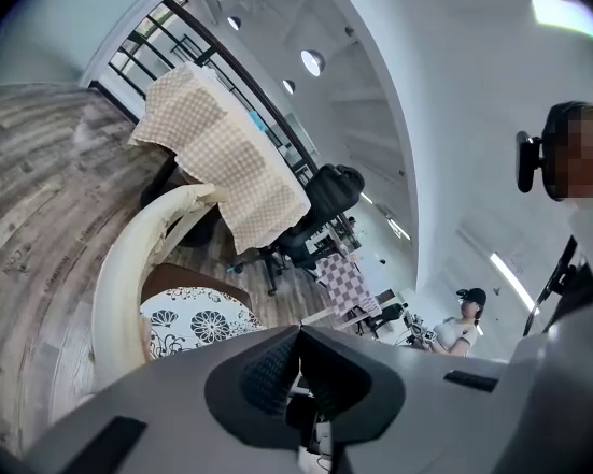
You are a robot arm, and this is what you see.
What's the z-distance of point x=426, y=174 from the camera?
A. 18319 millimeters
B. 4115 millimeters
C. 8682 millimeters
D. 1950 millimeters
D
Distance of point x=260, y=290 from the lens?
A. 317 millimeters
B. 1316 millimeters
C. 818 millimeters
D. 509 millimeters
B
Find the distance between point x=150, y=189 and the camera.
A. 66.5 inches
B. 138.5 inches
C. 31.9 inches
C
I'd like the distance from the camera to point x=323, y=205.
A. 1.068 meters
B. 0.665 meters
A
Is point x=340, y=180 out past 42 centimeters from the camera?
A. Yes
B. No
A
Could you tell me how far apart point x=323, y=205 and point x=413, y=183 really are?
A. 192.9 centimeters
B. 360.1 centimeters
A
